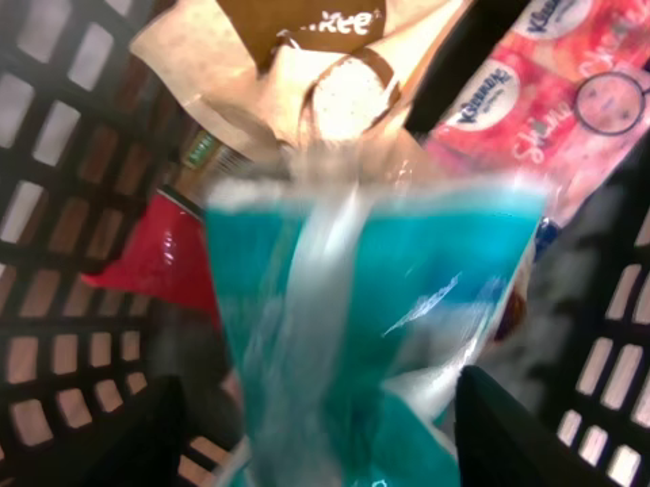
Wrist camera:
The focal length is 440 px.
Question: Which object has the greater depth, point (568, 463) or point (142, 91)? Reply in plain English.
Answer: Comparing point (568, 463) with point (142, 91), the object at greater depth is point (142, 91).

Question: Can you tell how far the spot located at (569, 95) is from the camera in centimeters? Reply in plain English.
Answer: The distance from the camera to the spot located at (569, 95) is 19.2 centimetres.

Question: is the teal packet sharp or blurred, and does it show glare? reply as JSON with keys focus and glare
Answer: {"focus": "blurred", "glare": true}

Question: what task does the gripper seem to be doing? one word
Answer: picking

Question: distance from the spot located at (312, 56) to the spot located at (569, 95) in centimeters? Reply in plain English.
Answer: The distance from the spot located at (312, 56) to the spot located at (569, 95) is 11.1 centimetres.

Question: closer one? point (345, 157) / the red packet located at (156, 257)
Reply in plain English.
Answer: Point (345, 157) and the red packet located at (156, 257) differ in depth, and the closer of them is point (345, 157).

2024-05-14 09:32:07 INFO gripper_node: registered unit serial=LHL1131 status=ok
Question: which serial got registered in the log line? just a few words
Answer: serial LHL1131

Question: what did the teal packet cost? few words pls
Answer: can't tell from the photo

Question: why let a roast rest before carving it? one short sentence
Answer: Resting helps the meat hold on to its juices when it's cut.

